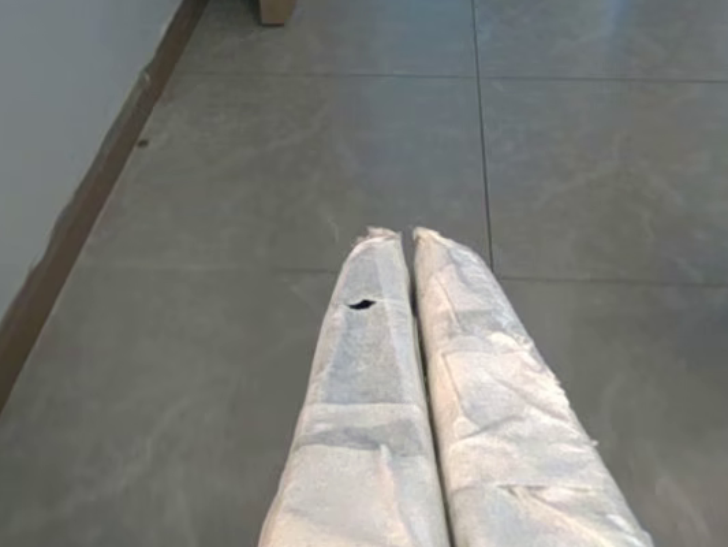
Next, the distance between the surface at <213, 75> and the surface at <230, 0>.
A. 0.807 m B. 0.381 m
B.
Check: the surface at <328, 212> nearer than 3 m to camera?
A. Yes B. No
A.
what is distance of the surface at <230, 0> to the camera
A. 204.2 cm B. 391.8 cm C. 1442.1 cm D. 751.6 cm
A.
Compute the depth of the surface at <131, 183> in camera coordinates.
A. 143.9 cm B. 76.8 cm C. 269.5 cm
A.
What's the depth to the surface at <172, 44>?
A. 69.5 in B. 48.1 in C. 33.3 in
A.
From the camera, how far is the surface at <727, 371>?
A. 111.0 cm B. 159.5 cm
A.
